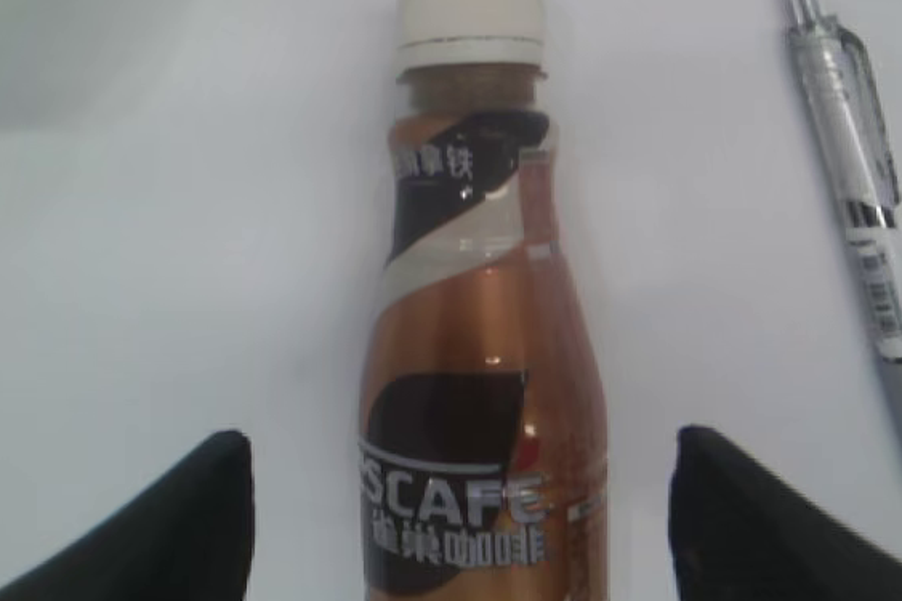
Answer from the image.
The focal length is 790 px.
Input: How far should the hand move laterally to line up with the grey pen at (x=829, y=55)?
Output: 86 mm right, approximately.
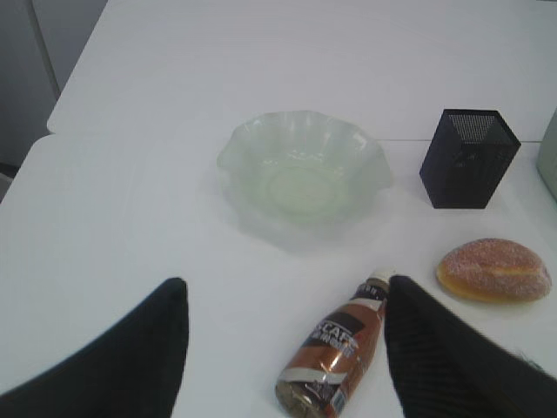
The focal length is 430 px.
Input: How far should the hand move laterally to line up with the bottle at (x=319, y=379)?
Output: 29 mm right, approximately.
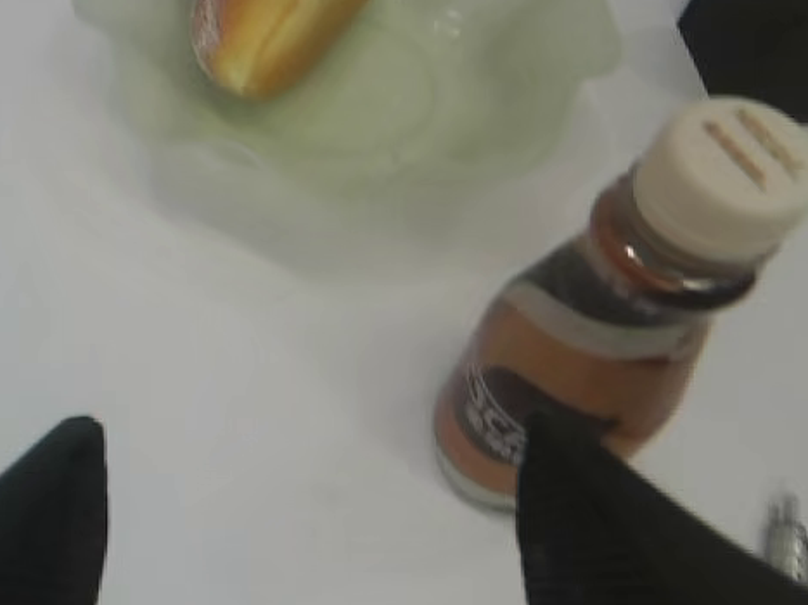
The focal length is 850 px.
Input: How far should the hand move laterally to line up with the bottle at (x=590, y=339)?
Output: 67 mm right, approximately.
